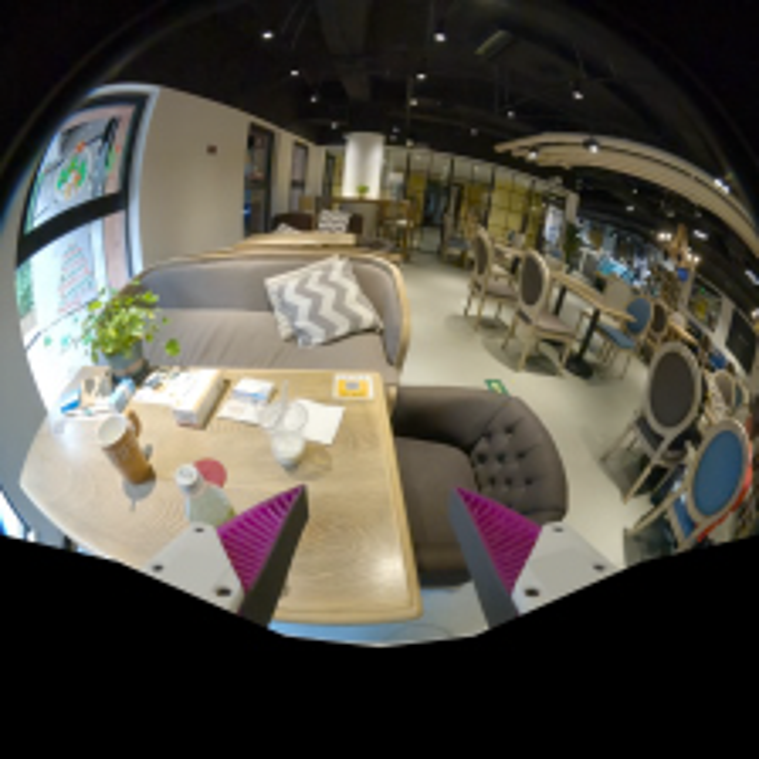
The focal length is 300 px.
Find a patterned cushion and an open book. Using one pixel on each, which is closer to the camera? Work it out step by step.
Patterned cushion: pixel (320, 303), depth ≈ 133.0 cm
Open book: pixel (188, 398), depth ≈ 57.3 cm
Depths: 57.3 < 133.0
Closer to the camera: open book
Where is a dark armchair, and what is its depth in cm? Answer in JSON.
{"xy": [476, 442], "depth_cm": 92.8}
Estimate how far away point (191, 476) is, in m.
0.251
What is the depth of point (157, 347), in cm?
119.3
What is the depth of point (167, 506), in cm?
40.1
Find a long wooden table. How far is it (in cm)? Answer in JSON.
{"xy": [357, 509], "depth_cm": 48.1}
